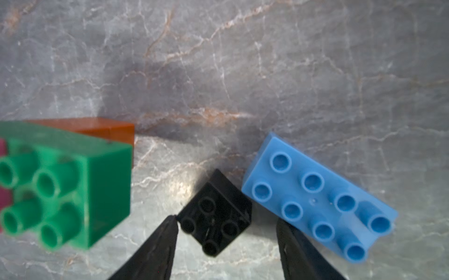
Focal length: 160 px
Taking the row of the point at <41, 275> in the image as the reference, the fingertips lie above it.
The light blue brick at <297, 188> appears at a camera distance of 0.074 m.
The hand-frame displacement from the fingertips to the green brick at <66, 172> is 0.048 m left, 0.058 m up and 0.026 m back.
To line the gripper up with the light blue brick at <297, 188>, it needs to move 0.033 m right.
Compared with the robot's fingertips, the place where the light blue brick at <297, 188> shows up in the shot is higher.
